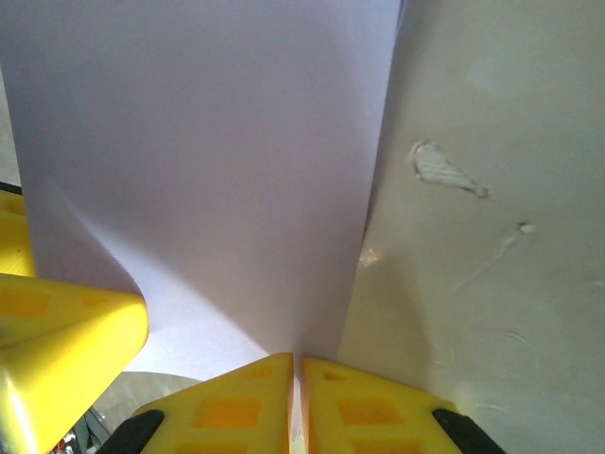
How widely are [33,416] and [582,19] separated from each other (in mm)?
112

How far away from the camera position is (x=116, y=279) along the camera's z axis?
11.6 centimetres

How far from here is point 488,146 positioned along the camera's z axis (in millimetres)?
52

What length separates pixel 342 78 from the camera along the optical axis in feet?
0.21

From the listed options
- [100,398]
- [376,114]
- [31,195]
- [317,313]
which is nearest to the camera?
[376,114]

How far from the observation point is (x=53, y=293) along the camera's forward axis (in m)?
0.08

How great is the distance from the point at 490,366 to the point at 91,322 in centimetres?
8.1

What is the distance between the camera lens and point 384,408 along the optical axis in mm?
69

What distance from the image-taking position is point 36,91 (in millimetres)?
93

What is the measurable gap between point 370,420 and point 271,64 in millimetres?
69

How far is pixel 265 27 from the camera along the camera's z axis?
0.07 m

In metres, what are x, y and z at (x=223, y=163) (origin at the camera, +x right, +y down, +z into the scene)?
(-0.018, -0.015, 0.083)

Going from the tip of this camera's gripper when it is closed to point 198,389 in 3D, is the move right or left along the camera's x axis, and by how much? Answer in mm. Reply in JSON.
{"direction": "left", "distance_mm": 21}

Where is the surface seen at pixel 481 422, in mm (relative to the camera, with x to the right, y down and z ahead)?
(31, 33, 64)

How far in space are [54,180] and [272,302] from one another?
7.1 cm

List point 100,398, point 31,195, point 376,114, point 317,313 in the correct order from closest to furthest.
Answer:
point 376,114, point 317,313, point 31,195, point 100,398

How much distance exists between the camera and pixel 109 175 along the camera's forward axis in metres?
0.10

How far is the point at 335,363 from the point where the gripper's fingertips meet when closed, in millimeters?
13

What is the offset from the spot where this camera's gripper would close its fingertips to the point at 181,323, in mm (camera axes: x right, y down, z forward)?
(-36, -8, 16)

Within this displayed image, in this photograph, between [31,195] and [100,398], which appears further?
[100,398]

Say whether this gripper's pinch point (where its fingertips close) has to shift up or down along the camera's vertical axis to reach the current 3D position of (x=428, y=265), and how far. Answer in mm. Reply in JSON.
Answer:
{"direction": "up", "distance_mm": 30}

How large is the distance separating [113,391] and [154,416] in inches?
7.60

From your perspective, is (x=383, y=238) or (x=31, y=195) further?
(x=31, y=195)

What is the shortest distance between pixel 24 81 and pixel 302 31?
7.7 centimetres

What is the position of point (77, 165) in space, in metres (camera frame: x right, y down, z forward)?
(-0.060, -0.017, 0.099)

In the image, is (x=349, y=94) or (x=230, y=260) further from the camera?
(x=230, y=260)

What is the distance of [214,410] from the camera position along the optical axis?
68 mm
